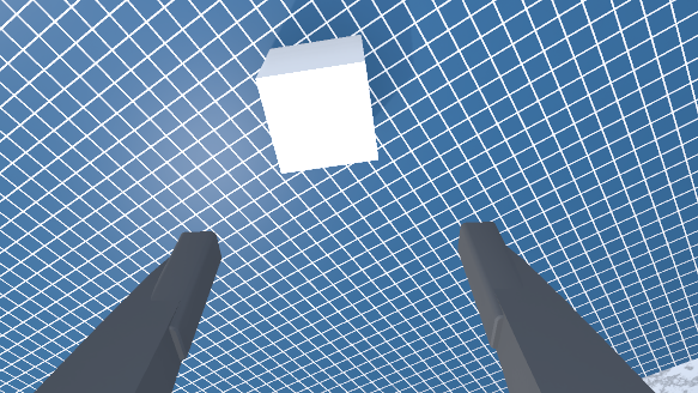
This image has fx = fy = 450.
the point at <240, 74> depth from viewpoint - 28 cm.
which farther the point at <347, 86> or the point at <472, 28> - The point at <472, 28>.
Euclidean the block at <319, 104>–the point at <411, 36> - 8 cm.
straight-line distance the point at <472, 28> to the point at <350, 333> - 27 cm.
distance camera to the block at <319, 104> - 23 cm.
